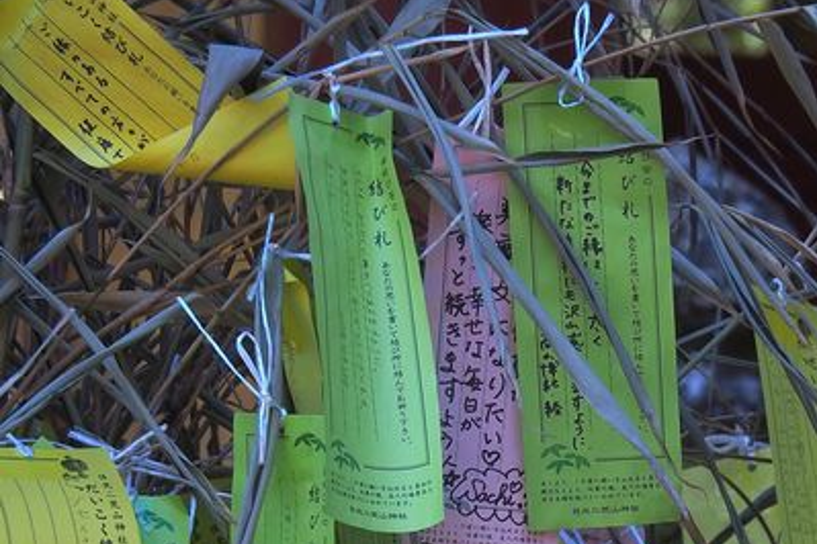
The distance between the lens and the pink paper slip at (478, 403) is 114.1 centimeters.
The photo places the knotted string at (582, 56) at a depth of 113.5 centimeters.
